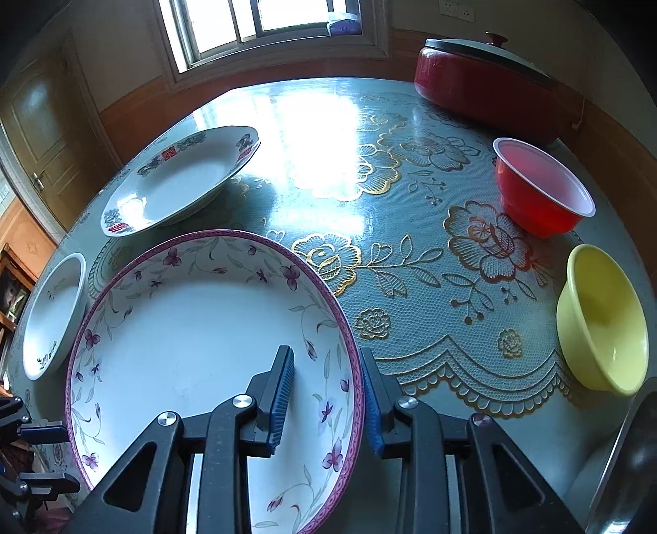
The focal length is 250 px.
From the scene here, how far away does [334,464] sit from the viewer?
8.6cm

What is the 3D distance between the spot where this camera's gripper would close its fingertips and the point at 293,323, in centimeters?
2.4

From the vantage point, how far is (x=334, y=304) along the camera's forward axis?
118mm

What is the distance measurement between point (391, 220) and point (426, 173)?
0.090 metres

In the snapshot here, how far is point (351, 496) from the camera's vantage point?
0.093 metres

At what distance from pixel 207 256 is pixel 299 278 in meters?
0.072

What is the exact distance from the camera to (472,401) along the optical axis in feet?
0.366

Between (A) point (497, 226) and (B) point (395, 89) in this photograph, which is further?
(B) point (395, 89)

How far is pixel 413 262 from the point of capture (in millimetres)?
165

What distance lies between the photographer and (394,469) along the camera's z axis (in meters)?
0.099

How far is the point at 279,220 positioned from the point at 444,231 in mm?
134

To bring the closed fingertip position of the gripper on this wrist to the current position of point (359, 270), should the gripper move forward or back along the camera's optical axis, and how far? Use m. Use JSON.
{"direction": "forward", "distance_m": 0.037}

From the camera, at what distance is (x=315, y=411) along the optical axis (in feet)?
0.353

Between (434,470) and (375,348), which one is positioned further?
(375,348)

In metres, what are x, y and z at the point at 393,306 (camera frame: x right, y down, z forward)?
(0.043, 0.012, 0.149)

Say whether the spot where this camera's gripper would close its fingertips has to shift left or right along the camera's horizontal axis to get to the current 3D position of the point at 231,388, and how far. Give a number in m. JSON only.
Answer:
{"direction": "left", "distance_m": 0.051}

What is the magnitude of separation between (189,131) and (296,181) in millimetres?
371

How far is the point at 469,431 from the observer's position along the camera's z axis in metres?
0.063

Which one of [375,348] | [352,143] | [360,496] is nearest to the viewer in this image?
[360,496]

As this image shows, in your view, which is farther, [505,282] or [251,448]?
[505,282]

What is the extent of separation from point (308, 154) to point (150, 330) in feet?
0.778

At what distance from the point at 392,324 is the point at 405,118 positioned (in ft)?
1.131

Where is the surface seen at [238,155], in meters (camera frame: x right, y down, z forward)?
(-0.088, -0.135, 0.227)

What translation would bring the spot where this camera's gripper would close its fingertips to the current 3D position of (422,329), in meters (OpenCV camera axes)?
(0.057, -0.011, 0.010)

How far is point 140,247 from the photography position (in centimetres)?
20.8

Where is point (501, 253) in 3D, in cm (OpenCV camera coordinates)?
(14.1, -2.6, 16.3)

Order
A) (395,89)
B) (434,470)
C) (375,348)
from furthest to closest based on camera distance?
(395,89), (375,348), (434,470)
